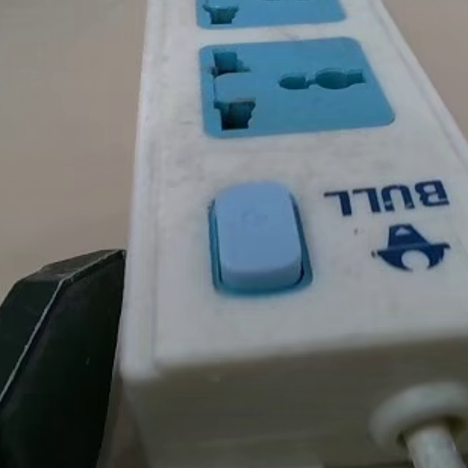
Suppose a gap were cut just big enough for the power strip located at (340,291) to drop through. Could the blue switch located at (259,253) be dropped through it? -> yes
Suppose the picture is shown in a mirror. Does the power strip located at (340,291) then appear on the right? -> no
If a label said the power strip located at (340,291) is shorter than the blue switch located at (259,253), would the label be inaccurate? -> yes
